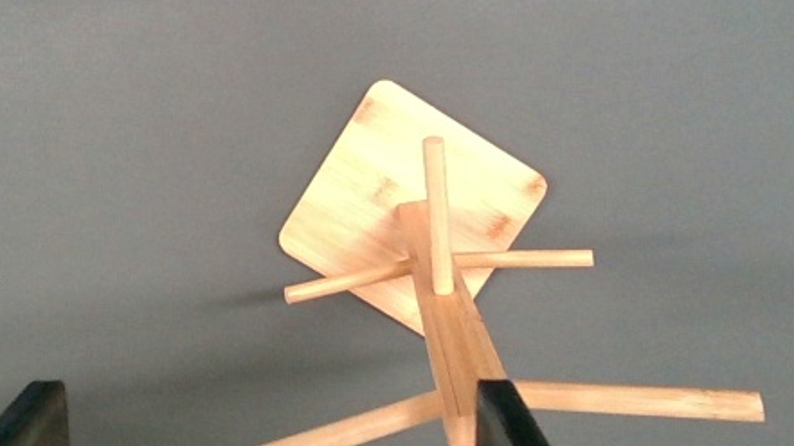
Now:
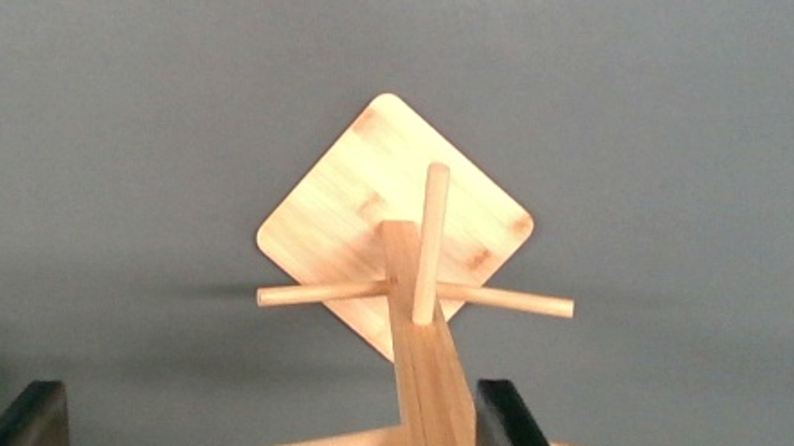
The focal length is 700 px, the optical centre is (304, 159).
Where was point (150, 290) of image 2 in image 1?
[185, 308]
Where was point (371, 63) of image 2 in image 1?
[363, 53]
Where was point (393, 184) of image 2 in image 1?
[402, 167]
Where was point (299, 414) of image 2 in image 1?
[350, 405]
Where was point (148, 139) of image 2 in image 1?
[159, 163]
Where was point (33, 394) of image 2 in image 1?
on the gripper
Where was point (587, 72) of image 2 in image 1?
[574, 26]
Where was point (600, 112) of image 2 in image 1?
[593, 62]
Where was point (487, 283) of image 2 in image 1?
[510, 247]
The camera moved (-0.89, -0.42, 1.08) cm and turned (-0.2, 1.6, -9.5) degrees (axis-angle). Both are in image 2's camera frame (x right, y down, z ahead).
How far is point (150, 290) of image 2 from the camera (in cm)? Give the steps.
Same point in image 1: (185, 308)
Lens distortion: small
Without the rotation = (185, 308) rotated by (0.2, -1.6, 9.5) degrees = (142, 283)
Shift in x = 142 - 150 = -8 px, too small to triangulate
Estimated depth ≈ 57.8 cm
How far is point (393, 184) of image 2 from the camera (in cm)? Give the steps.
Same point in image 1: (402, 167)
Lens distortion: small
Without the rotation = (402, 167) rotated by (0.2, -1.6, 9.5) degrees = (380, 179)
Shift in x = 380 - 393 = -13 px
Pixels from centre = 380 - 304 = 76 px
Depth = (focal length * move right - pixels from centre * move ahead) / shift = (700 * (-0.89) - 76 * 1.08) / (-13) = (-623 - 82.08) / (-13) = -705.08 / (-13) = 54.2 cm
